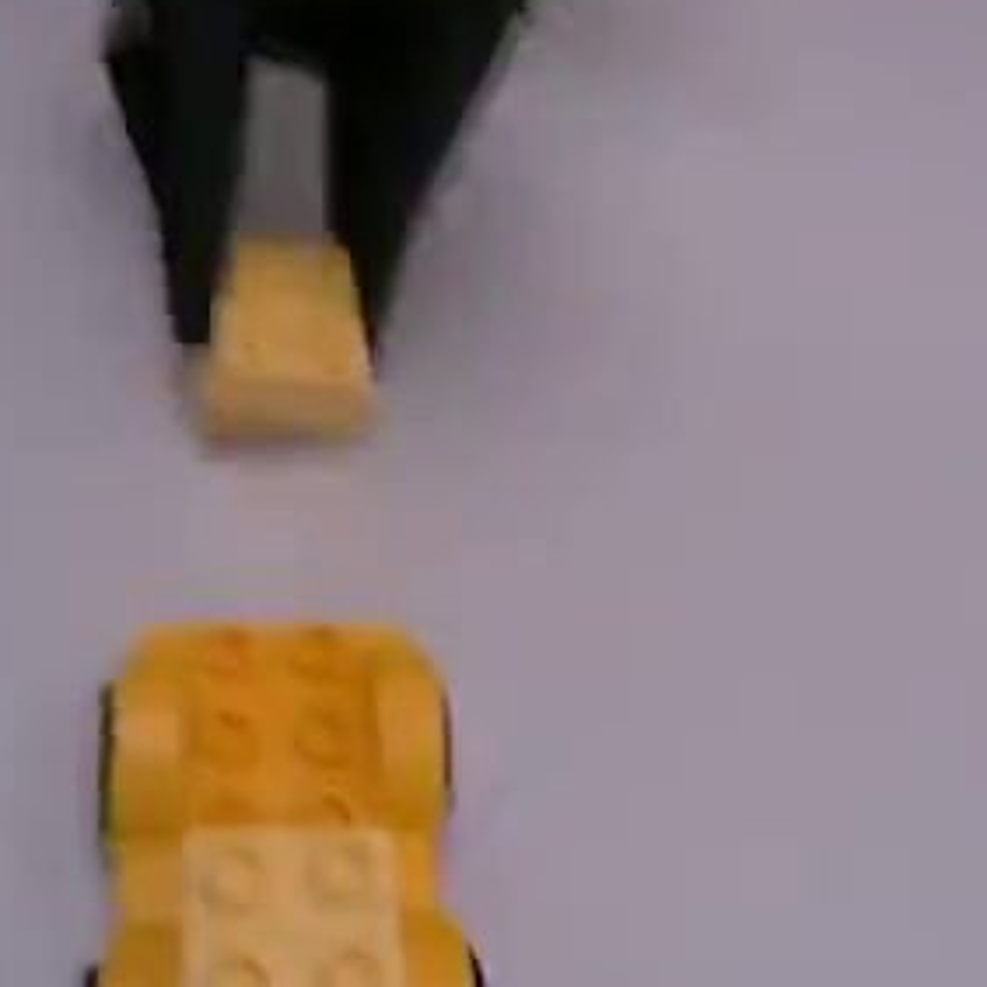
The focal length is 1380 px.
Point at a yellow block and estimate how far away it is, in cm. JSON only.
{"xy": [288, 362], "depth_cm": 28.5}
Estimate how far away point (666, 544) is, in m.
0.306
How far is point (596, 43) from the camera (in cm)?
42.6
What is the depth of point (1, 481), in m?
0.286
